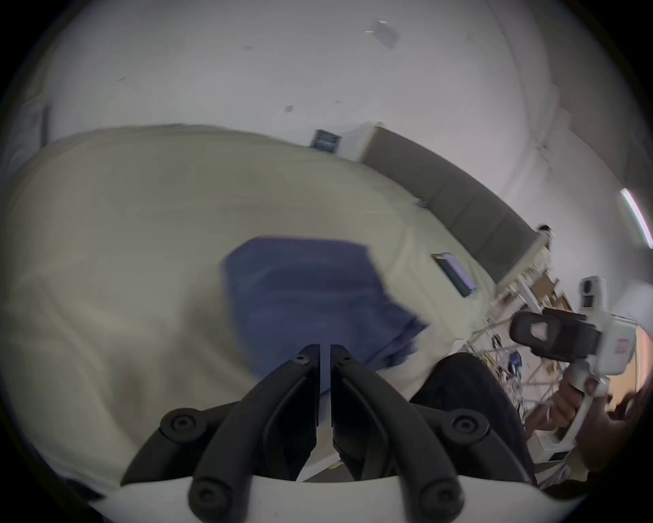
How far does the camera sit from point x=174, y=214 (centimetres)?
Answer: Maybe 21.7 cm.
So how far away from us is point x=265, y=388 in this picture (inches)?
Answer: Estimated at 2.5 in.
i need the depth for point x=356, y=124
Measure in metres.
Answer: The camera is 1.088 m from point x=356, y=124.
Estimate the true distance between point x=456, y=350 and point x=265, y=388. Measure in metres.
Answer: They're about 0.378 m apart.
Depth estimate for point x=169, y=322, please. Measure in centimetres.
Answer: Roughly 13.1 cm.
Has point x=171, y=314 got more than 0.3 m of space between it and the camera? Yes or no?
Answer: No
